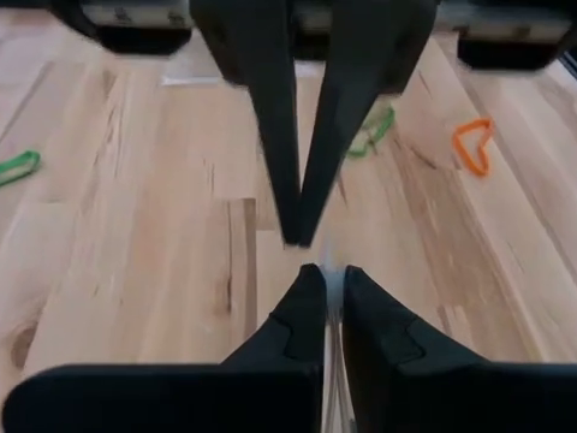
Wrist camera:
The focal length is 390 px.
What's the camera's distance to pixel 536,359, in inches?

About 9.1in.

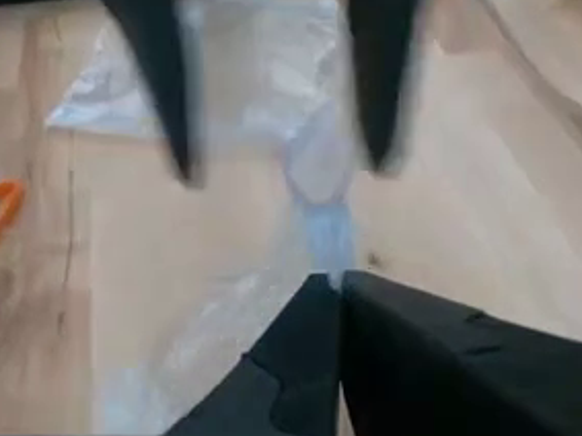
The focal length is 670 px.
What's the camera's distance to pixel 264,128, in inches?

About 14.5in.

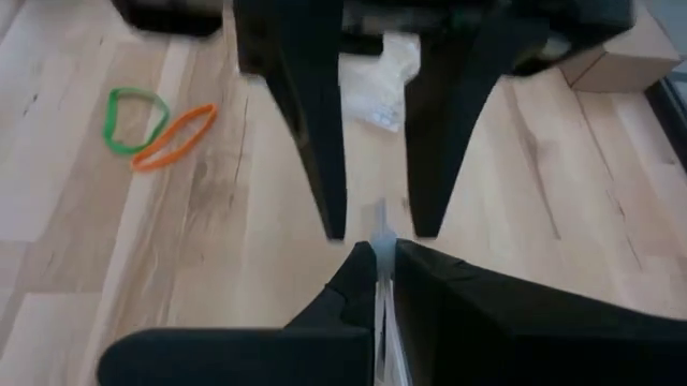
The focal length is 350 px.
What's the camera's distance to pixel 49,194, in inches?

About 9.8in.

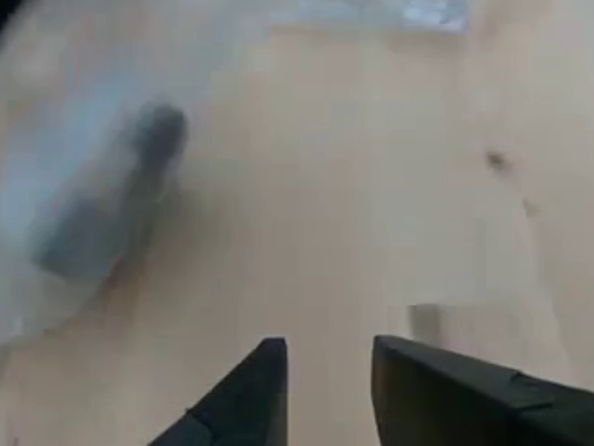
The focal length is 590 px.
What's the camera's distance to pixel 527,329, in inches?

About 7.0in.

